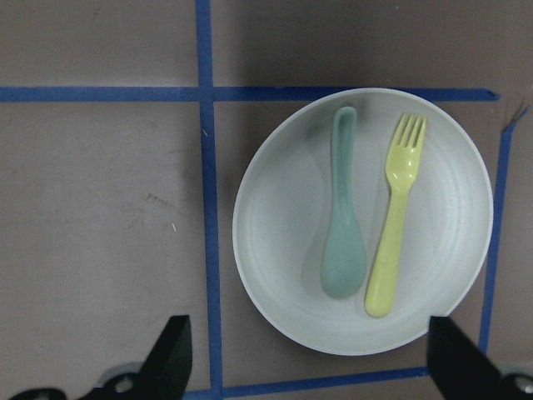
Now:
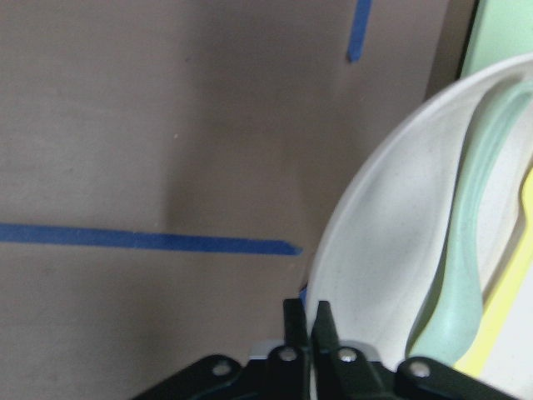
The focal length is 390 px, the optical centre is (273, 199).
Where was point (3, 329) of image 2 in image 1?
[286, 176]
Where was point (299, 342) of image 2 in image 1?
on the gripper
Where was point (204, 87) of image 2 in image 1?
out of view
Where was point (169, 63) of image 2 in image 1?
out of view
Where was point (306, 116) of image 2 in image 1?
out of view
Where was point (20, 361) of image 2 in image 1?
[297, 202]
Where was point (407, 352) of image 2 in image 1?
out of view
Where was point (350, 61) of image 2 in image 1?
out of view
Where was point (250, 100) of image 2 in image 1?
out of view
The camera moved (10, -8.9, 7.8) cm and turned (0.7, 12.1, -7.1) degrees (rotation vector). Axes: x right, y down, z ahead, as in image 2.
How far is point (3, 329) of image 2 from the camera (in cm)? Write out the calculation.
In image 1: (286, 176)
Lens distortion: small
Without the rotation = (286, 176) rotated by (-0.7, -12.1, 7.1) degrees = (206, 177)
Shift in x = 206 - 3 = 203 px
Pixels from centre = 206 - 273 = -67 px
Depth = (focal length * move right - pixels from centre * move ahead) / shift = (390 * 10 - (-67) * 7.8) / 203 = (3900 - (-522.6)) / 203 = 4422.6 / 203 = 21.8 cm
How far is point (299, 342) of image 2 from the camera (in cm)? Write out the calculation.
In image 1: it moves with the camera, so can't triangulate
Depth ~ 11.8 cm
